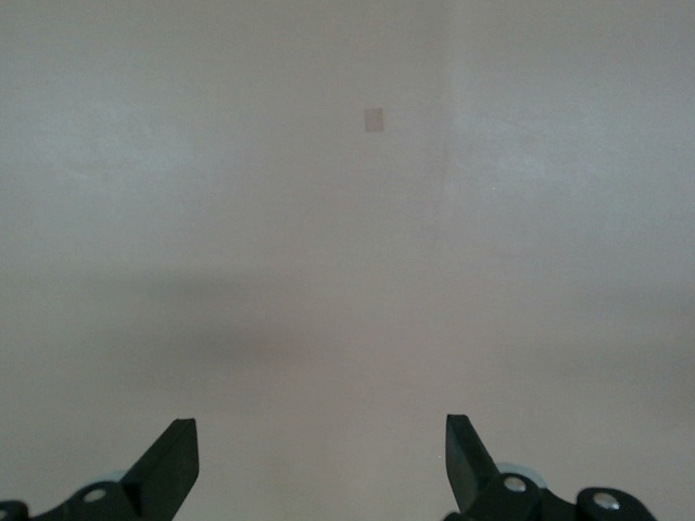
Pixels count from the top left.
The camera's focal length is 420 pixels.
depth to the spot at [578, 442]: 0.591m
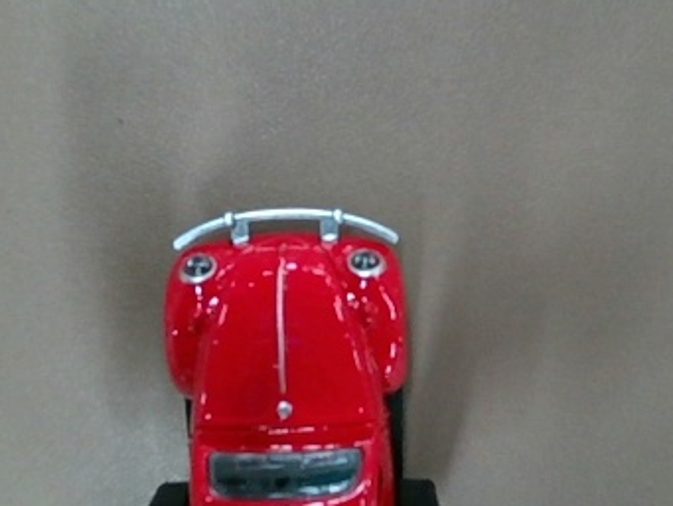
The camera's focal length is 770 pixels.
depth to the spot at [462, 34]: 0.148m
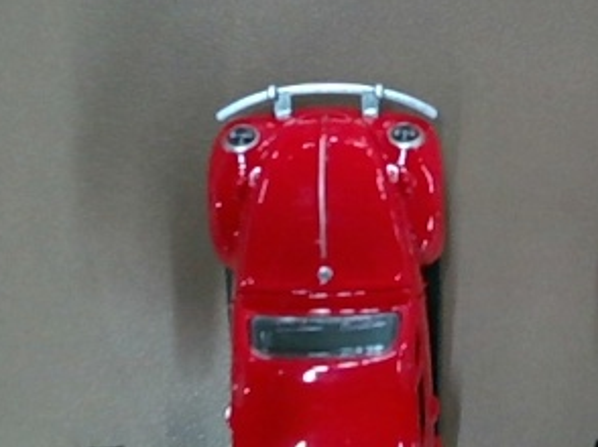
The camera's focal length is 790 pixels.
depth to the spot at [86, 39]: 0.163m
